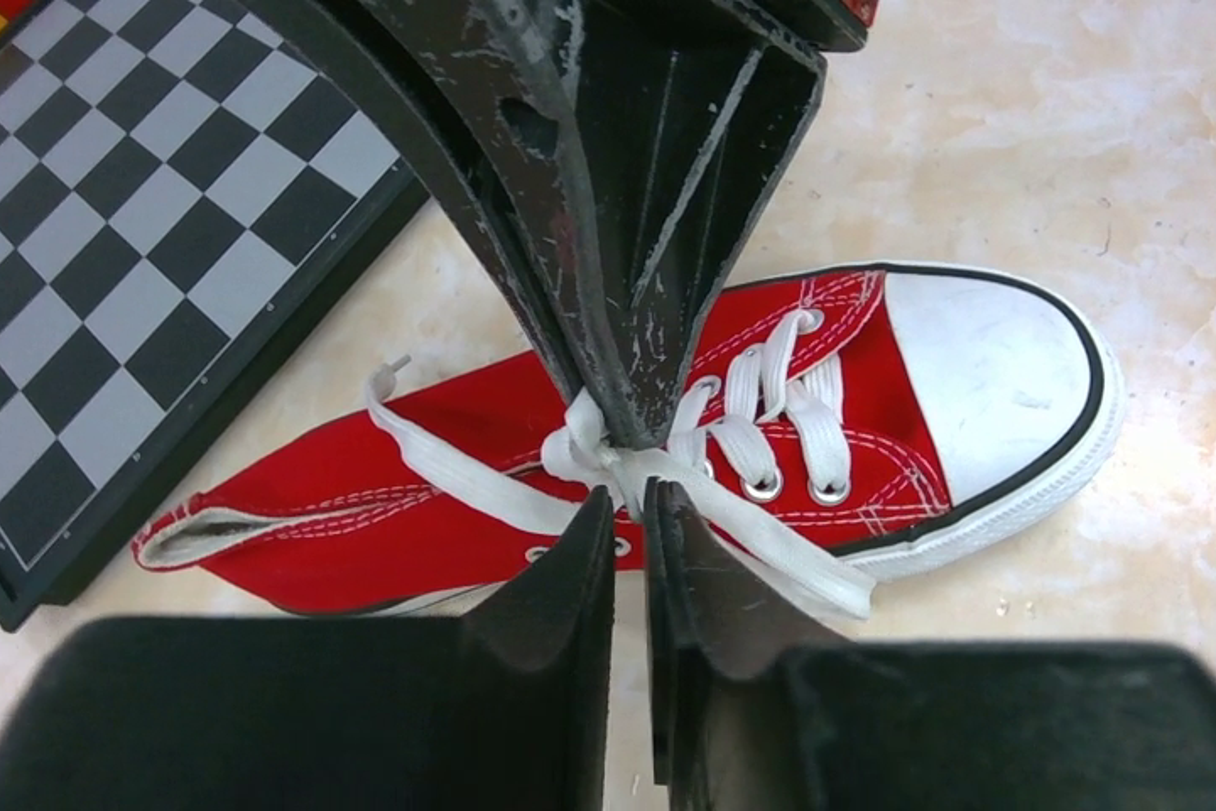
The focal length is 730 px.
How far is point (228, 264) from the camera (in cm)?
28.6
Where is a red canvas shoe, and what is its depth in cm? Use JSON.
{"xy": [902, 409], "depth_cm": 17.3}
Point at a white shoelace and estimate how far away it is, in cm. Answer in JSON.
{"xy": [583, 460], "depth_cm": 14.7}
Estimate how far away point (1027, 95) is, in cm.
24.7
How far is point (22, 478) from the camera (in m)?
0.272
